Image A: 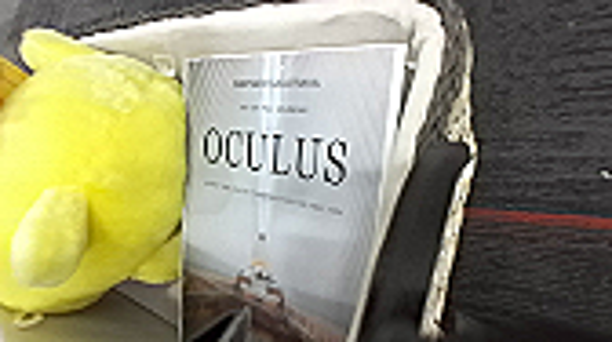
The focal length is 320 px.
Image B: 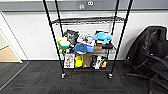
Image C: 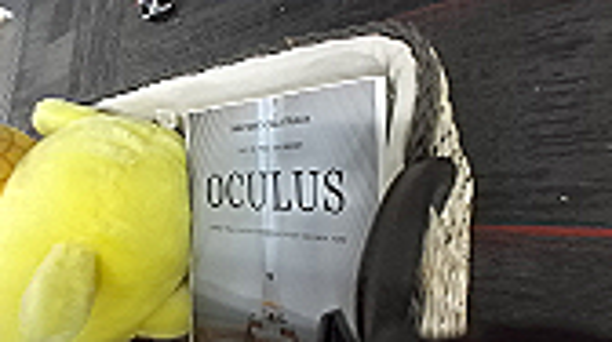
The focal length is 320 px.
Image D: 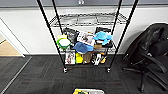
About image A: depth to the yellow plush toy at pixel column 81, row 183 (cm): 21.3
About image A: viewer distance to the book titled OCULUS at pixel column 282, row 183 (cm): 20.9
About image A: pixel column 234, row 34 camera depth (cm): 21.9
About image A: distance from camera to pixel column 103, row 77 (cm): 22.5
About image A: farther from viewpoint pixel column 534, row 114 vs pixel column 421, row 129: pixel column 534, row 114
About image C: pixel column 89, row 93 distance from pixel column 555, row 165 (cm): 119.1
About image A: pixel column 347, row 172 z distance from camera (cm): 18.2
